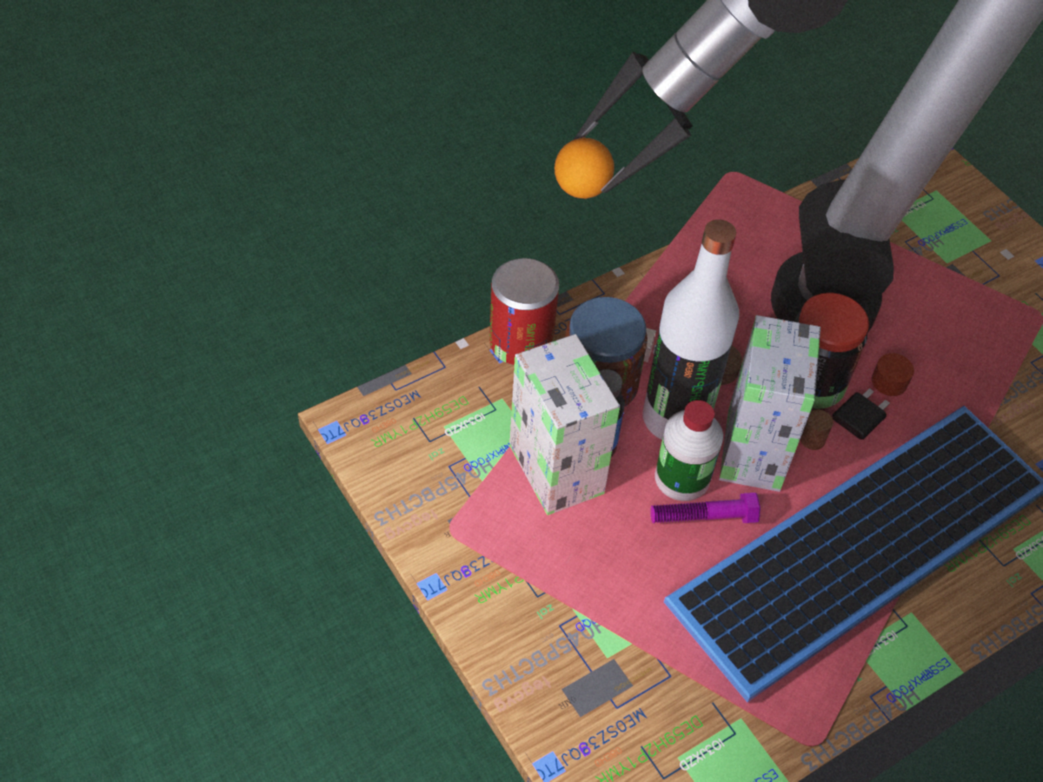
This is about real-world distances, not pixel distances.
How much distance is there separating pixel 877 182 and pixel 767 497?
351mm

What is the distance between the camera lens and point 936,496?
1.415 meters

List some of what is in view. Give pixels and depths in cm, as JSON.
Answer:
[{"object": "box", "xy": [562, 423], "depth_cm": 127.1}, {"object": "bottle", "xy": [688, 452], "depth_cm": 134.9}]

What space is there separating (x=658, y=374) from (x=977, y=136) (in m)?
1.675

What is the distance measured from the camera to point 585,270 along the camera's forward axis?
250.1 centimetres

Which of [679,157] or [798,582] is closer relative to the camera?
[798,582]

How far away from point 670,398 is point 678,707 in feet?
1.057

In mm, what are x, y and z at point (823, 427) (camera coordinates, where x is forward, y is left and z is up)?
(1438, -328, -39)

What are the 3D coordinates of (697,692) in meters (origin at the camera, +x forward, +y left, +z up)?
(1.291, -0.172, -0.294)

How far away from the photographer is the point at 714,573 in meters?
1.352

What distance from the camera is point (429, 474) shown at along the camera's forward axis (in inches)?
56.15

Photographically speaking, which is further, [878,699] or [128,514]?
[128,514]

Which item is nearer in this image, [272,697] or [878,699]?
[878,699]

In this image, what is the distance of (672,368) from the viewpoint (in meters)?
1.365

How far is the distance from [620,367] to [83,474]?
114.7 centimetres

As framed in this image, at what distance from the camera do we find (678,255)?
1628 millimetres

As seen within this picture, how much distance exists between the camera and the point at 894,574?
4.451 ft

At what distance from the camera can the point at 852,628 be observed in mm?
1333
